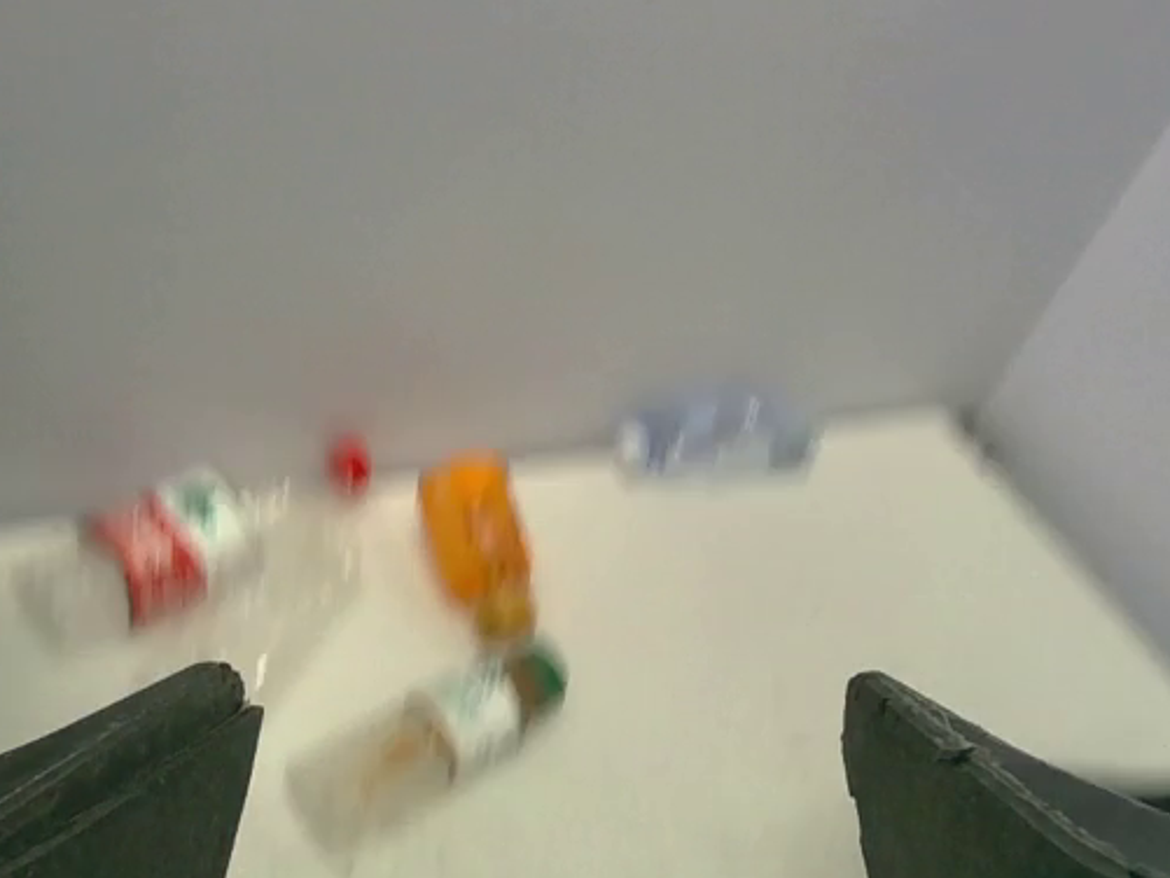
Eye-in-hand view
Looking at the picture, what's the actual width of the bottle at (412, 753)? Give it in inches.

about 2.1 inches

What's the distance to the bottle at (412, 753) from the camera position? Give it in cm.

about 54.7 centimeters

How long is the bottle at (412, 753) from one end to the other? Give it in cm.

about 17.1 centimeters

